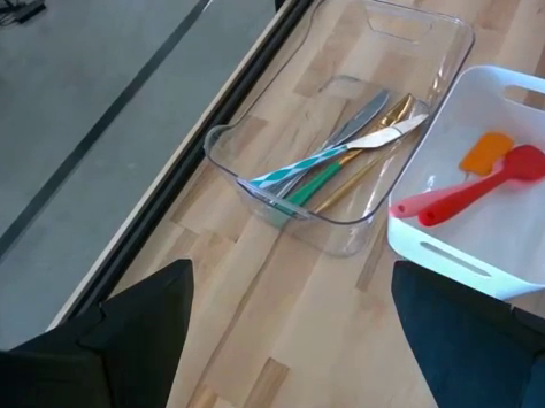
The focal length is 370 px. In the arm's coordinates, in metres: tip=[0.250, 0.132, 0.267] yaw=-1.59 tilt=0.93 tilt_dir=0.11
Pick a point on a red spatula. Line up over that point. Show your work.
Red spatula: at (528, 166)
Where the gripper would land: (321, 389)
Error right in the picture ≈ 0.224 m
Error up in the picture ≈ 0.195 m
Picture right, in the arm's axes = (cos(yaw), sin(yaw)) = (cos(-1.59), sin(-1.59)) = (-0.019, -1.000)
Picture up, in the arm's axes = (-sin(yaw), cos(yaw)) = (1.000, -0.019)
Move = error right × picture right + error up × picture up = 0.224 × (-0.019, -1.000) + 0.195 × (1.000, -0.019) = (0.191, -0.228) m
New position = tip + move = (0.250, 0.132) + (0.191, -0.228) = (0.441, -0.096) m
Length of the move = √(0.191² + (-0.228)²) = 0.297 m
Lined up before the move (within 0.02 m)? 0.297 ≥ 0.02, so no
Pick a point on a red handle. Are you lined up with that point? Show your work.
Red handle: at (452, 205)
Where the gripper would land: (321, 389)
Error right in the picture ≈ 0.121 m
Error up in the picture ≈ 0.127 m
Picture right, in the arm's axes = (cos(yaw), sin(yaw)) = (cos(-1.59), sin(-1.59)) = (-0.019, -1.000)
Picture up, in the arm's axes = (-sin(yaw), cos(yaw)) = (1.000, -0.019)
Move = error right × picture right + error up × picture up = 0.121 × (-0.019, -1.000) + 0.127 × (1.000, -0.019) = (0.125, -0.123) m
New position = tip + move = (0.250, 0.132) + (0.125, -0.123) = (0.375, 0.009) m
Length of the move = √(0.125² + (-0.123)²) = 0.175 m
Lined up (within 0.02 m)? 0.175 ≥ 0.02, so no
